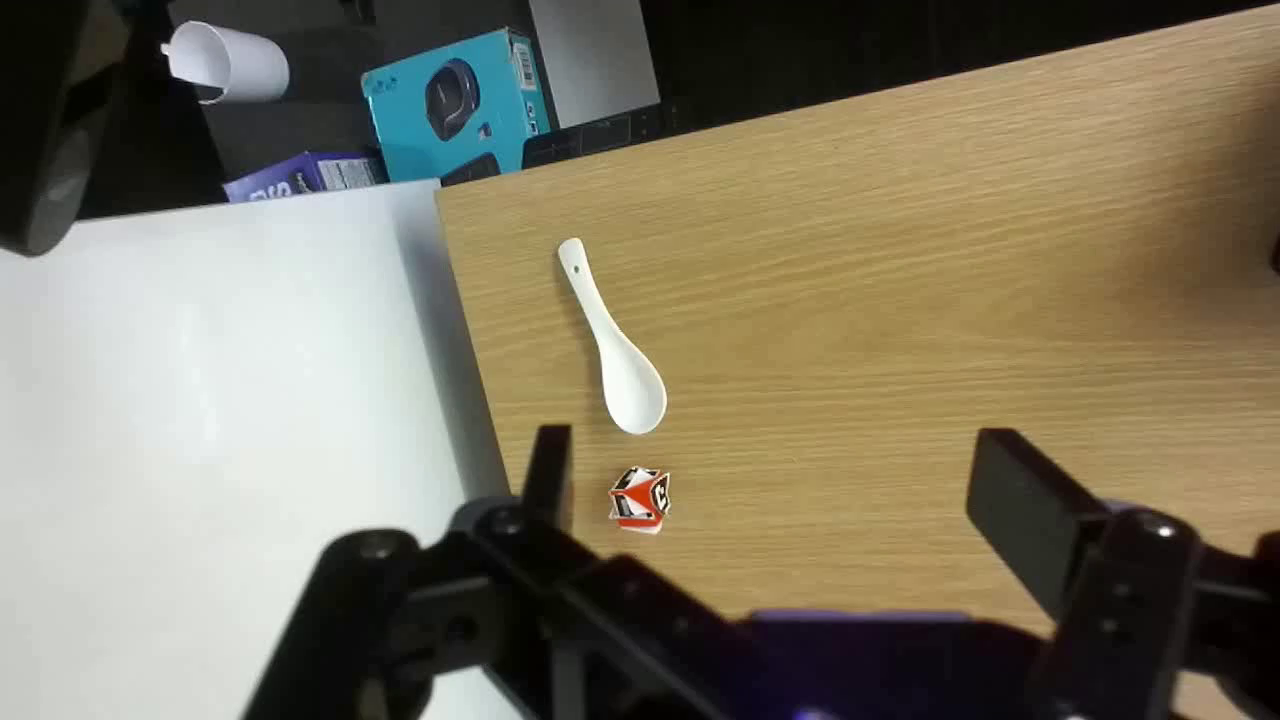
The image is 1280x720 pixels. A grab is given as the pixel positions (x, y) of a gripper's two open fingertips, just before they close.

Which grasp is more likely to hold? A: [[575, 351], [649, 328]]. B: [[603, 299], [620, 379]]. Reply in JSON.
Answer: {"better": "A", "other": "too_narrow"}

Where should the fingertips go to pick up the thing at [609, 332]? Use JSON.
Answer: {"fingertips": [[588, 355], [640, 337]]}

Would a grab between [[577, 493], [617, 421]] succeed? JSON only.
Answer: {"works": false, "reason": "misses"}

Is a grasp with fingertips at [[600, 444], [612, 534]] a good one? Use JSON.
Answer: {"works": false, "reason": "slips"}

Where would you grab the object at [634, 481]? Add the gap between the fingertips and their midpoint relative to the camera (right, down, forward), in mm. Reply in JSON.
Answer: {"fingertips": [[609, 468], [683, 514]], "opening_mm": 64, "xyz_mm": [4, 93, 536]}

